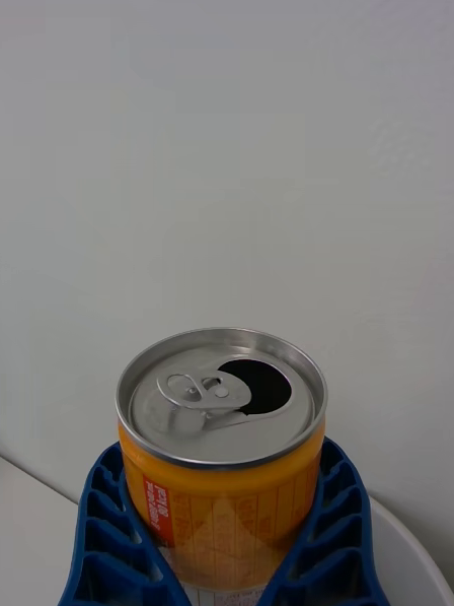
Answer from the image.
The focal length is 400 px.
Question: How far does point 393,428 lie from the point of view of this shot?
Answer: About 232 mm.

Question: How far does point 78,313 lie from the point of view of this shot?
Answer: About 359 mm.

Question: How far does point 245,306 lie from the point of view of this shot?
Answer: About 255 mm.

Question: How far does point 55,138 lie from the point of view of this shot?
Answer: About 287 mm.

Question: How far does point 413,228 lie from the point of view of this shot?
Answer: About 185 mm.

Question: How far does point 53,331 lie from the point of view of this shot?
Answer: About 395 mm.

